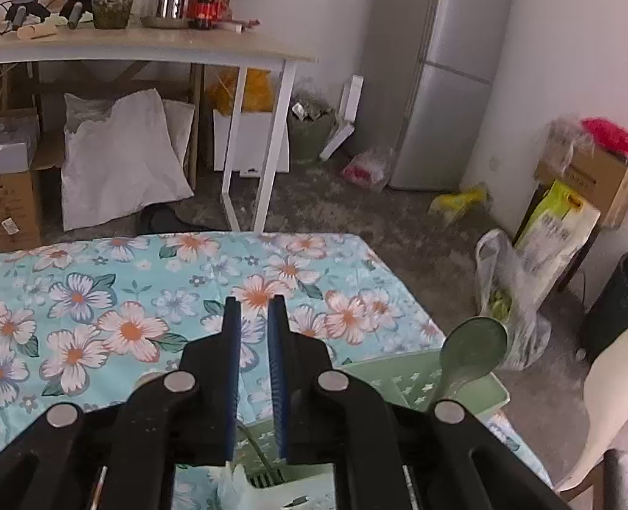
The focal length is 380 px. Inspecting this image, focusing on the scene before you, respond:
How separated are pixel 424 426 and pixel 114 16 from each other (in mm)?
1172

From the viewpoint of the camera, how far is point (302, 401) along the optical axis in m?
0.078

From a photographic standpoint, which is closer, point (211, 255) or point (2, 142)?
point (211, 255)

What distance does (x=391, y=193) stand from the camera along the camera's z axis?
198.3 cm

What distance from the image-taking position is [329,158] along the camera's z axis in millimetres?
2178

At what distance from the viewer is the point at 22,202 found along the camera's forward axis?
2.853ft

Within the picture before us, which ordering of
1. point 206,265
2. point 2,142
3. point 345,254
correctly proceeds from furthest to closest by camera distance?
point 2,142, point 345,254, point 206,265

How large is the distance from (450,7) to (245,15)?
3.510 ft

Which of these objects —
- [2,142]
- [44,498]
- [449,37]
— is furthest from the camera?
[449,37]

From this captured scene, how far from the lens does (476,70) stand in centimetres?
174.8

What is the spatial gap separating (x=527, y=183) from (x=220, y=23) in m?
1.743

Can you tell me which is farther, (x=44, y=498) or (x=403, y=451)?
(x=403, y=451)

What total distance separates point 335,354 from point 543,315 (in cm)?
145.4

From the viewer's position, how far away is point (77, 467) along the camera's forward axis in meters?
0.051

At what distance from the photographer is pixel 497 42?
168.4 cm

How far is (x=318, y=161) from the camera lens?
2095 millimetres

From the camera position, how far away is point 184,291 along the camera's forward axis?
38.2cm

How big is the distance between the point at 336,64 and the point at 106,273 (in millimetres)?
2034

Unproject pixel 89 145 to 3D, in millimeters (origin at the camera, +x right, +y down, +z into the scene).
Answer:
(-728, -354, 1026)

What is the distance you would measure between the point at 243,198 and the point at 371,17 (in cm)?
134.7

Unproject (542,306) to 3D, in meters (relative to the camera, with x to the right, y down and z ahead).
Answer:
(1.048, 0.253, 1.463)

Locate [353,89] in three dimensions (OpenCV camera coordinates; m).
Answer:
(0.252, -0.929, 1.989)

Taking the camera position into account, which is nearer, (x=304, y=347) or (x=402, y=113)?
(x=304, y=347)
